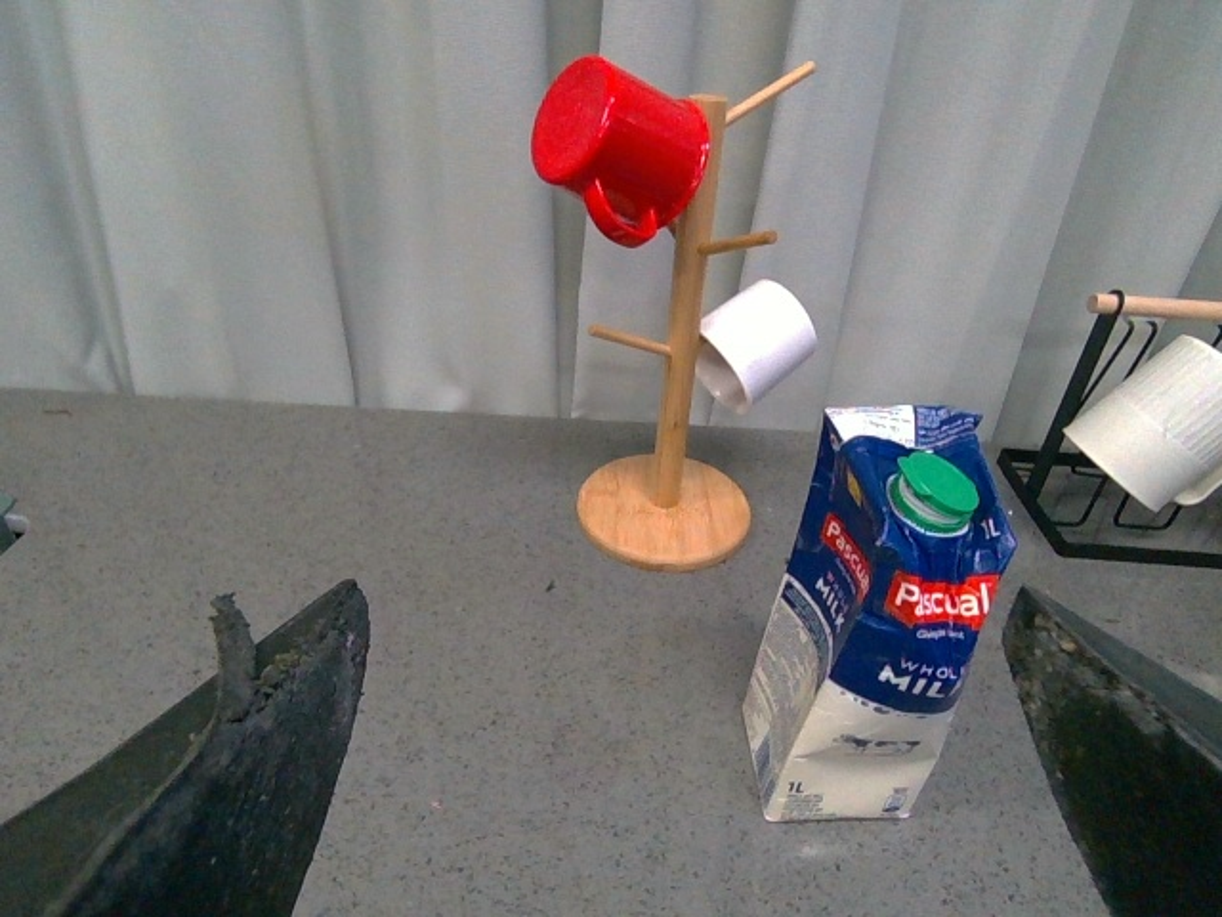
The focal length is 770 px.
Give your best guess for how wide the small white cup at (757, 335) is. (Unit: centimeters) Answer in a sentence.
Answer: In reality, the small white cup at (757, 335) is 8.5 cm wide.
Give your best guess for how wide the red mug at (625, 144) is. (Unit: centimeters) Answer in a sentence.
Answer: In reality, the red mug at (625, 144) is 6.7 cm wide.
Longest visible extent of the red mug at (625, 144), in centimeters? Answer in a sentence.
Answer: The object referred to as the red mug at (625, 144) is roughly 9.4 cm long.
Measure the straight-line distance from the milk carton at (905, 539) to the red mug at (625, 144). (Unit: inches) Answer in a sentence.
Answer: The milk carton at (905, 539) and the red mug at (625, 144) sit about 9.2 in from each other.
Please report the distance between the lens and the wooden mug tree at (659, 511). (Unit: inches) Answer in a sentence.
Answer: Relative to the camera, the wooden mug tree at (659, 511) sits at a depth of 22.5 in.
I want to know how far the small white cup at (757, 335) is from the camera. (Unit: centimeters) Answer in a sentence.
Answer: The estimated depth of the small white cup at (757, 335) from the camera is 49.7 cm.
